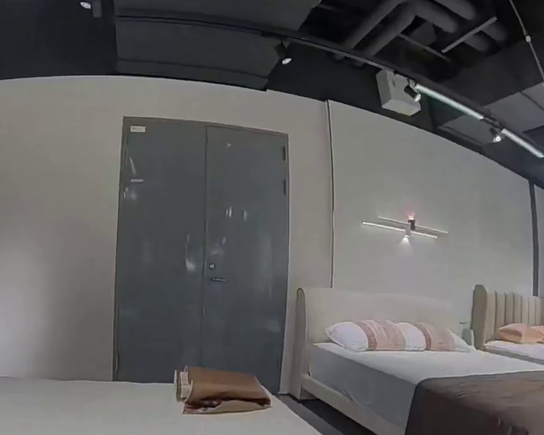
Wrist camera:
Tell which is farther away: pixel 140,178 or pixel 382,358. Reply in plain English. Ranking pixel 140,178 and pixel 382,358 by depth, the farther comes out as pixel 140,178.
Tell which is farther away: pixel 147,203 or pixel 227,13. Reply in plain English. Ranking pixel 147,203 and pixel 227,13 by depth, the farther comes out as pixel 147,203.
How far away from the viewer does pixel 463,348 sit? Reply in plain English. The camera depth at pixel 463,348 is 10.0ft.
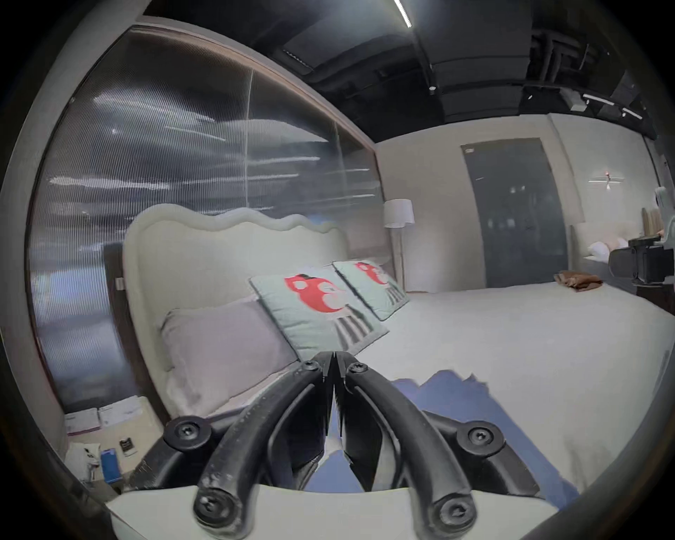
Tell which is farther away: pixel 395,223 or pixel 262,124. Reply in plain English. Ranking pixel 395,223 and pixel 262,124 by depth, the farther comes out as pixel 395,223.
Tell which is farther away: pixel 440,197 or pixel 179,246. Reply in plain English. Ranking pixel 440,197 and pixel 179,246 by depth, the farther comes out as pixel 440,197.
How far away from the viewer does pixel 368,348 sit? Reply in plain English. The camera depth at pixel 368,348 is 2.2ft.
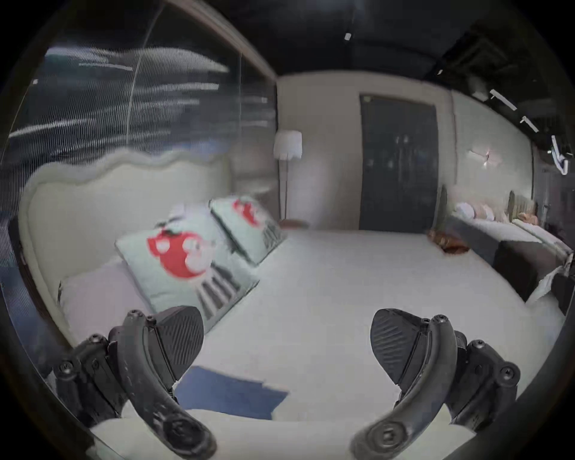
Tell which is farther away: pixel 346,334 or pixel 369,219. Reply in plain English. Ranking pixel 346,334 and pixel 369,219 by depth, the farther comes out as pixel 369,219.
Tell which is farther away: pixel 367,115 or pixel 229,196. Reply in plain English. Ranking pixel 367,115 and pixel 229,196 by depth, the farther comes out as pixel 367,115.
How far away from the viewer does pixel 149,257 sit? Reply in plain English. The camera depth at pixel 149,257 is 1.3ft.
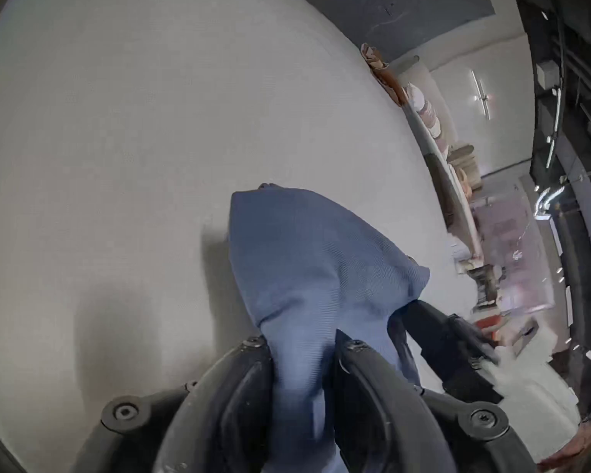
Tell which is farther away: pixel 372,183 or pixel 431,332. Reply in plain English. Ranking pixel 372,183 and pixel 431,332 by depth, the farther comes out as pixel 372,183.
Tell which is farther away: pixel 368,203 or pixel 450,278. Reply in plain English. Ranking pixel 368,203 and pixel 450,278 by depth, the farther comes out as pixel 450,278.
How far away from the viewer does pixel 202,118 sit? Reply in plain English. The camera depth at pixel 202,118 is 0.5ft.
